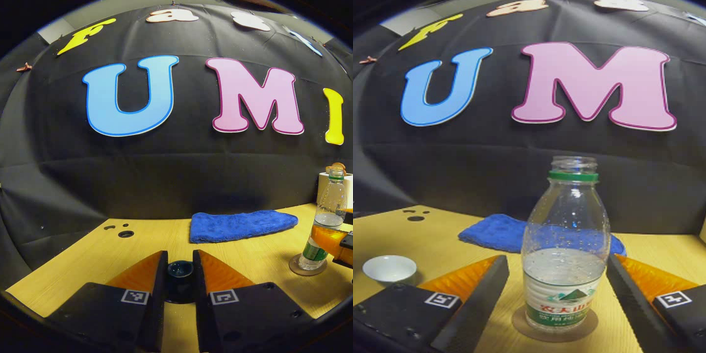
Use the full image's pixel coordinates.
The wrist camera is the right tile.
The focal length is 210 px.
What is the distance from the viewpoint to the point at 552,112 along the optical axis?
0.525 m

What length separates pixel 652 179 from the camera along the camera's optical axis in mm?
487

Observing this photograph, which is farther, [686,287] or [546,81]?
[546,81]

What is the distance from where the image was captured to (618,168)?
510mm

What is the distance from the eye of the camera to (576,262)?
4.98 inches

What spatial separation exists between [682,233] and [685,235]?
0.013 meters

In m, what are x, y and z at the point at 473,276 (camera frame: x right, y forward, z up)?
(-0.036, 0.108, -0.067)

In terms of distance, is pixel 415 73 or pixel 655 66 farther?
pixel 415 73

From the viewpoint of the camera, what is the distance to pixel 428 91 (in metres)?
0.612

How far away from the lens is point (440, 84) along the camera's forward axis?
0.608 meters

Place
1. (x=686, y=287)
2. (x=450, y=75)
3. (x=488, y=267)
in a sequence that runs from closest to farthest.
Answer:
1. (x=686, y=287)
2. (x=488, y=267)
3. (x=450, y=75)

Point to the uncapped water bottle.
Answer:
[566,250]

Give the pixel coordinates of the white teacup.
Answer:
(390, 268)

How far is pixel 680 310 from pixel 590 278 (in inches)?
3.30

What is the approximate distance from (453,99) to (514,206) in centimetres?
43.5

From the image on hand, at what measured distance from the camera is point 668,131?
46.0 cm

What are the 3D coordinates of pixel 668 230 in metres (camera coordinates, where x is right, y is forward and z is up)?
(0.413, 0.493, -0.171)

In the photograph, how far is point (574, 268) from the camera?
126mm

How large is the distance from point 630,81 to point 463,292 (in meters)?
0.611
